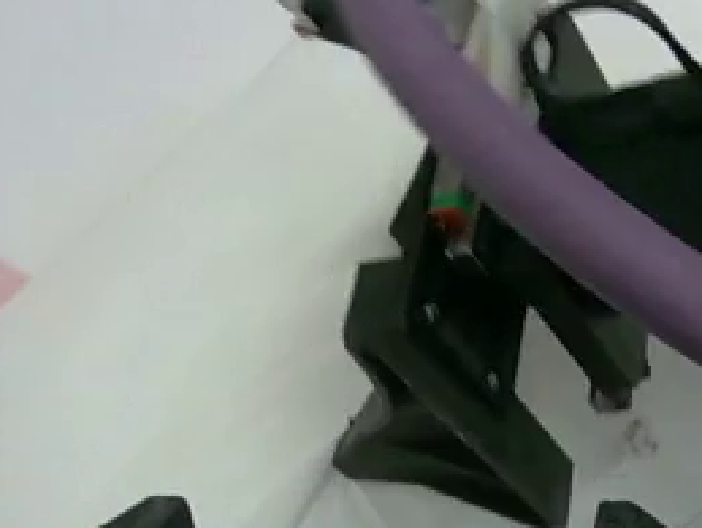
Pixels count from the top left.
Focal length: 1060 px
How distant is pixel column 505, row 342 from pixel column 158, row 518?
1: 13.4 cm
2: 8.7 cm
1
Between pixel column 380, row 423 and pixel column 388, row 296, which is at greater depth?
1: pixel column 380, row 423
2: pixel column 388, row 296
1
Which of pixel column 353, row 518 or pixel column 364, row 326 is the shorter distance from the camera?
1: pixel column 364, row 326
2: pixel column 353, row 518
1
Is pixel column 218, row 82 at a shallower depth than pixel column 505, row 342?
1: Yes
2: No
2
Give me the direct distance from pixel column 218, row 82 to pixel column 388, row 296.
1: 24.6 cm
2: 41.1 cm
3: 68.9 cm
2
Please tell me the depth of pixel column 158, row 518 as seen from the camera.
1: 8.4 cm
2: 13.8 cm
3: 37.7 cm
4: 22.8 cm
2
